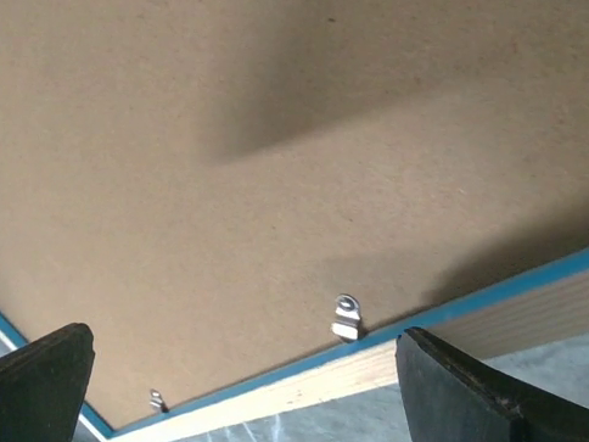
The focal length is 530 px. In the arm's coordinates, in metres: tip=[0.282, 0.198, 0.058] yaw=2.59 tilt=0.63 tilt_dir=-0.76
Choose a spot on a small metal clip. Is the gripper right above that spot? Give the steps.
Small metal clip: pixel (347, 328)
Going straight down, the gripper lands at: (316, 260)
Gap right in the image ~ 0.014 m
Gap up in the image ~ -0.024 m
Image right, in the arm's axes = (cos(yaw), sin(yaw)) = (cos(2.59), sin(2.59)) = (-0.852, 0.524)
Image up, in the arm's axes = (-sin(yaw), cos(yaw)) = (-0.524, -0.852)
Move = gap right * image right + gap up * image up = 0.014 * (-0.852, 0.524) + (-0.024) * (-0.524, -0.852) = (0.001, 0.028) m
Target = tip + move = (0.282, 0.198) + (0.001, 0.028) = (0.283, 0.226) m
Length of the move = sqrt(0.001**2 + 0.028**2) = 0.028 m
Lined up (within 0.02 m)? 0.028 >= 0.02, so no
